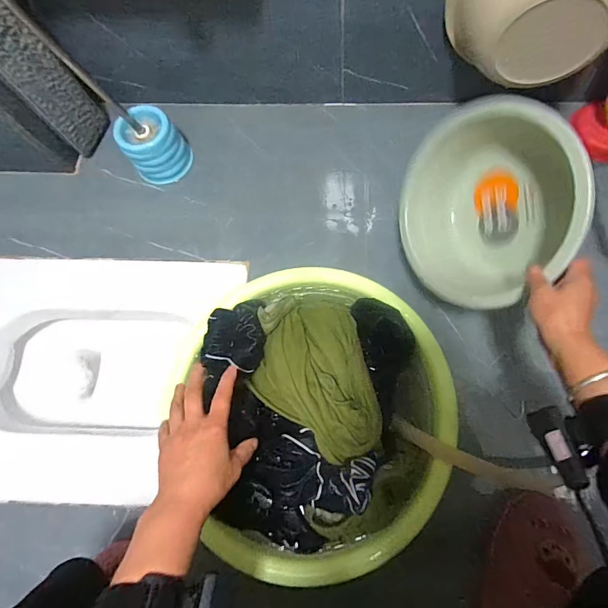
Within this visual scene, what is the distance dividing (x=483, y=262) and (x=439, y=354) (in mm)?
173

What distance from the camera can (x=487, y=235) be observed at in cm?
59.5

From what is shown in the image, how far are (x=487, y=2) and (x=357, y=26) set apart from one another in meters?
0.228

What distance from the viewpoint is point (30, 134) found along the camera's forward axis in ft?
2.569

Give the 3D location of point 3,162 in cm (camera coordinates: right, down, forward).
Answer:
(-67.9, -32.8, 90.5)

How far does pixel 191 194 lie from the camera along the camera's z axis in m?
0.845

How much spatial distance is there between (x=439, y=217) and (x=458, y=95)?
1.083 ft

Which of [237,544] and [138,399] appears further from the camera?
[138,399]

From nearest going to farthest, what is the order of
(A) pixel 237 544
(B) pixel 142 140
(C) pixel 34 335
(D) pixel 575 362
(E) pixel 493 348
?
(D) pixel 575 362 < (A) pixel 237 544 < (E) pixel 493 348 < (B) pixel 142 140 < (C) pixel 34 335

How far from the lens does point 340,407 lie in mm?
501

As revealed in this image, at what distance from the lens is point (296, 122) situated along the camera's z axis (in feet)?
2.803

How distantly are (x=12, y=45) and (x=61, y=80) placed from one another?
0.343 ft

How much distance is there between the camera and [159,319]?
38.73 inches

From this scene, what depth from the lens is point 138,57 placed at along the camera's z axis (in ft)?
2.484

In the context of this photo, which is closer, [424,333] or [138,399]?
[424,333]

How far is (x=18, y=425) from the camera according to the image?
822 millimetres

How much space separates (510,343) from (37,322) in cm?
96.4

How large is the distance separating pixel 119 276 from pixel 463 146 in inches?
31.49

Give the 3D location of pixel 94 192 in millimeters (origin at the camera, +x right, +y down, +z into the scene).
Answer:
(-472, -259, 892)

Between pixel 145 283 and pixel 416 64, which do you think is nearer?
pixel 416 64

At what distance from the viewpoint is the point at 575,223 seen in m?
0.409

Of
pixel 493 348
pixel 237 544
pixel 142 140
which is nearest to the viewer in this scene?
pixel 237 544

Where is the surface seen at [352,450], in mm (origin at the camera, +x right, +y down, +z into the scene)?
(64, 181, 501)
